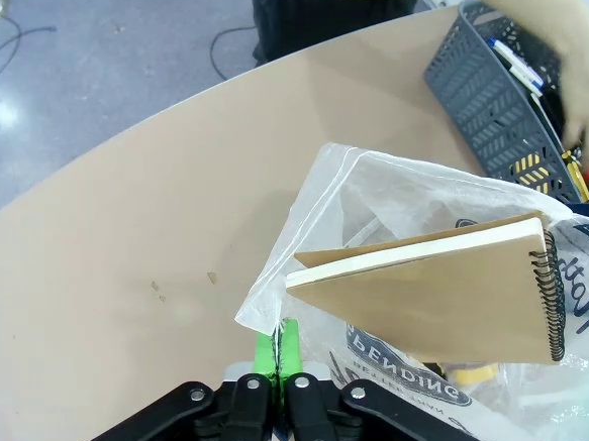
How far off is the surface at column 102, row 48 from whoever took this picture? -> approx. 1.386 m
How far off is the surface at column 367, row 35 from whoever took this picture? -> approx. 0.437 m
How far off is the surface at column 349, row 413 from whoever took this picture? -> approx. 0.093 m
